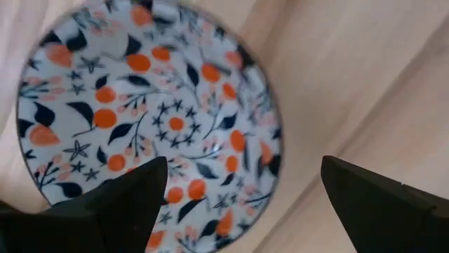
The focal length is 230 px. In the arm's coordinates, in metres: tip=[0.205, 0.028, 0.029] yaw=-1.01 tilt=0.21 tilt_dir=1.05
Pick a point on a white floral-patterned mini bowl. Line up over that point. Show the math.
White floral-patterned mini bowl: at (144, 88)
Going straight down, the gripper lands at: (247, 167)
Offset right in the picture ≈ -0.063 m
Offset up in the picture ≈ 0.039 m
Picture right, in the arm's axes = (cos(yaw), sin(yaw)) = (cos(-1.01), sin(-1.01)) = (0.532, -0.847)
Picture up, in the arm's axes = (-sin(yaw), cos(yaw)) = (0.847, 0.532)
Move = offset right × picture right + offset up × picture up = -0.063 × (0.532, -0.847) + 0.039 × (0.847, 0.532) = (0.000, 0.074) m
Goal = tip + move = (0.205, 0.028) + (0.000, 0.074) = (0.205, 0.102) m
Distance to move = √(0.000² + 0.074²) = 0.074 m
Lined up already (within 0.02 m)? 0.074 ≥ 0.02, so no
